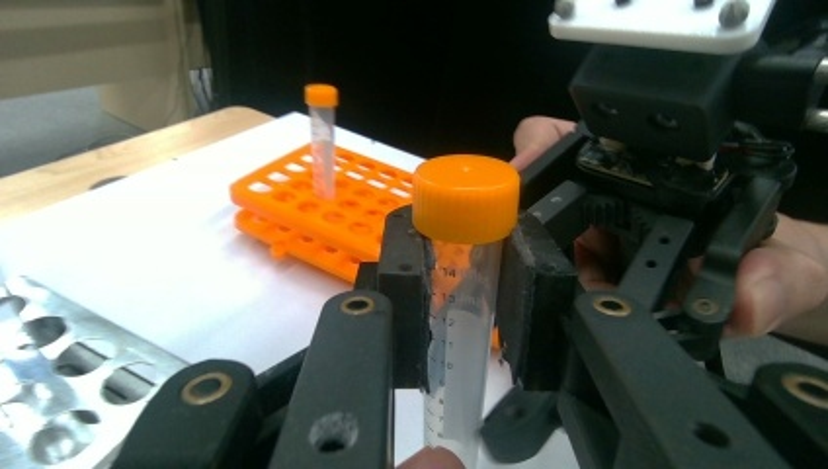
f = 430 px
- What's the grasp width for the orange cap?
- 2.1 cm
- Next: the orange cap or the orange rack, which is closer to the camera?
- the orange cap
- How distant is the orange rack at x=293, y=194 from the orange cap at x=463, y=200?
- 27.0 cm
